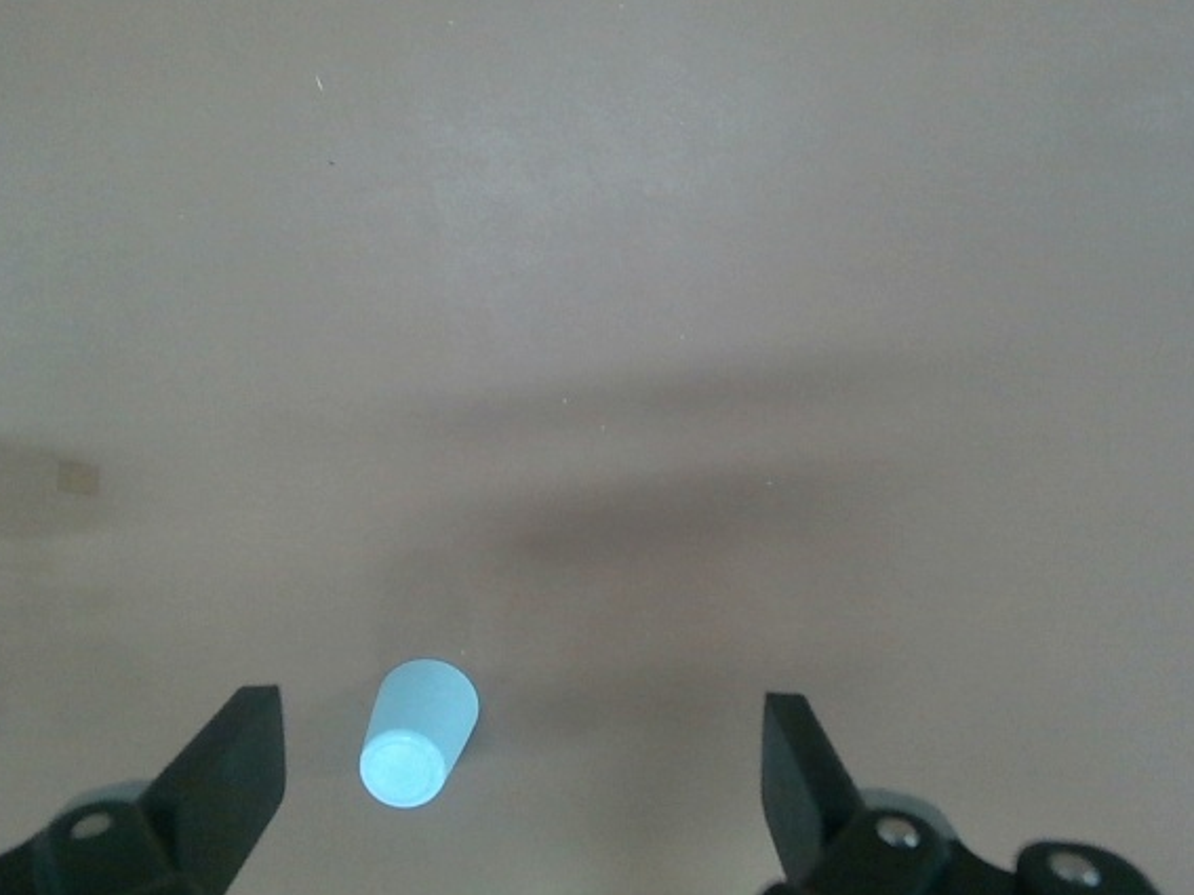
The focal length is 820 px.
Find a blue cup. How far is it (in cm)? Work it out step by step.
Position in the image: (426, 704)
Endpoints: (381, 799), (448, 663)
Size in pixels = sqrt((448 - 381)^2 + (799 - 663)^2) = 152 px
True size ≈ 10.0 cm
Depth = focal length * true size / size in pixels = 820 * 10.0 / 152 = 53.9 cm
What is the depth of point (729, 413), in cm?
56.3
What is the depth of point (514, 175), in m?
0.536
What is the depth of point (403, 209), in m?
0.541
